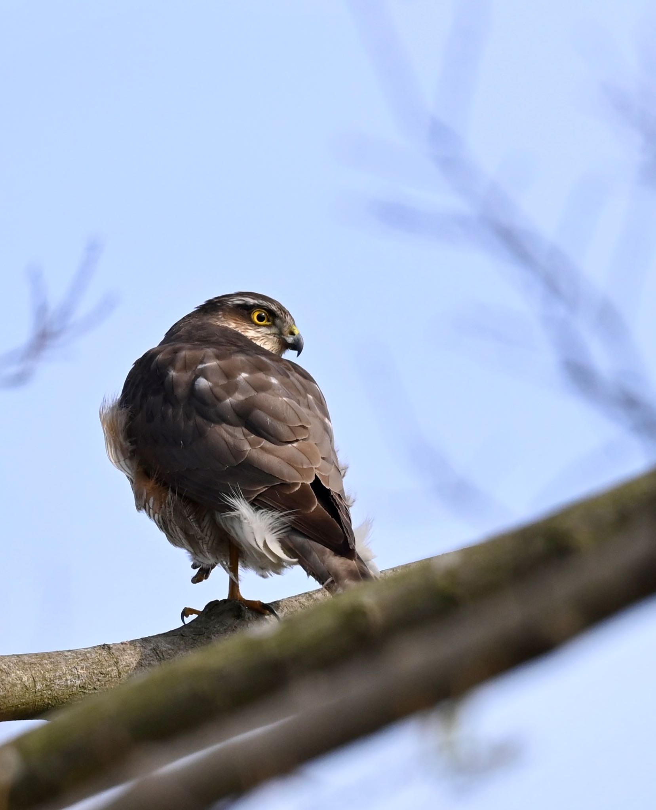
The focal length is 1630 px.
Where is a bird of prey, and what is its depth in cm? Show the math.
Location: (237, 448)
Edge pixels: (173, 324), (331, 591)
Span in pixels = sqrt((331 - 173)**2 + (591 - 324)**2) = 310 px
True span ~ 18.5 cm
Depth = focal length * true span / span in pixels = 1630 * 18.5 / 310 = 97.3 cm
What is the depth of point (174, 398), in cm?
99.3
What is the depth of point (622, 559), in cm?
46.8
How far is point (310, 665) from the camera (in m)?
0.486
